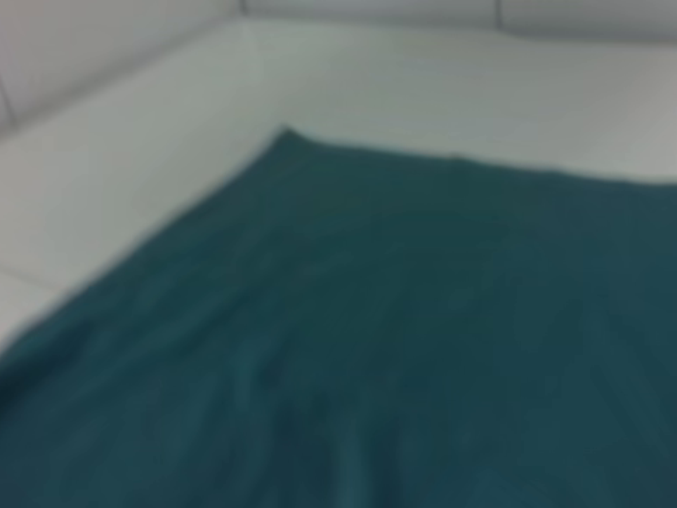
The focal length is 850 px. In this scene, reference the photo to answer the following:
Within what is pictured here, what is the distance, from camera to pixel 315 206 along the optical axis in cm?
68.5

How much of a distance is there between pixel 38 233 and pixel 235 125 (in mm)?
233

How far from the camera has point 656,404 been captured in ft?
1.483

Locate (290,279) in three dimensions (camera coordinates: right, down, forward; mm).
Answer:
(-34, 18, 602)

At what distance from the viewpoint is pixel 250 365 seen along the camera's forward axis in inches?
20.78

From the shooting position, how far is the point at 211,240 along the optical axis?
2.179 feet

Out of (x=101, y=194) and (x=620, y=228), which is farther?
(x=101, y=194)

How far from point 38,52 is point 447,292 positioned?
23.70 inches

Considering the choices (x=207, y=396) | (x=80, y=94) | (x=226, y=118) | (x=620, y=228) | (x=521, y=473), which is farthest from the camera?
(x=80, y=94)

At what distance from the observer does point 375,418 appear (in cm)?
47.1

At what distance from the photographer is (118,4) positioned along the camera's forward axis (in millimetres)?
1009

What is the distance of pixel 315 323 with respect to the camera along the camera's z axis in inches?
21.80

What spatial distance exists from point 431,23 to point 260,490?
2.341 ft

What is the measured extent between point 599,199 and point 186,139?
410 millimetres

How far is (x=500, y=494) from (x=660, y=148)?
1.266 feet

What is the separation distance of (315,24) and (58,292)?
23.38 inches

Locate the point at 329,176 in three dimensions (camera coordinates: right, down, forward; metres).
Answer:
(-0.008, -0.067, 0.726)

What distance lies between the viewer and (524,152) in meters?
0.718

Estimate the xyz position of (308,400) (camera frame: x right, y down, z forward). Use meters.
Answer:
(-0.018, 0.085, 0.492)

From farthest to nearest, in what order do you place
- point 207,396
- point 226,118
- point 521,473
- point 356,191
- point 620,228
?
point 226,118
point 356,191
point 620,228
point 207,396
point 521,473

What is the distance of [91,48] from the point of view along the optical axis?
993 millimetres

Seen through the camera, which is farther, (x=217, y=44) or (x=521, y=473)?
(x=217, y=44)

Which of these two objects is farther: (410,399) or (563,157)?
(563,157)
